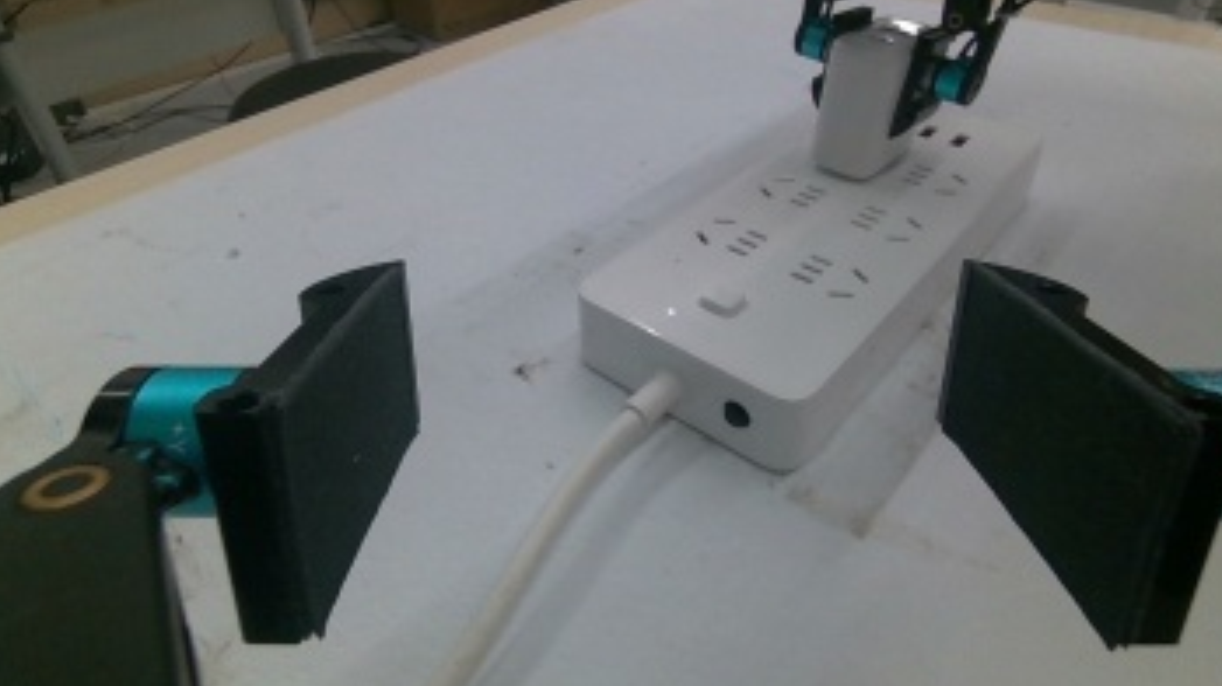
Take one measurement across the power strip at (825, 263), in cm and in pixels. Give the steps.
Actual size ≈ 8.9 cm
Edge pixels: (733, 184), (911, 337)
Apparent size = √((911 - 733)² + (337 - 184)²) = 235 px
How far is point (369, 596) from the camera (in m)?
0.197
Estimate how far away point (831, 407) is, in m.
0.224
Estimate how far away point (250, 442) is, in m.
0.068
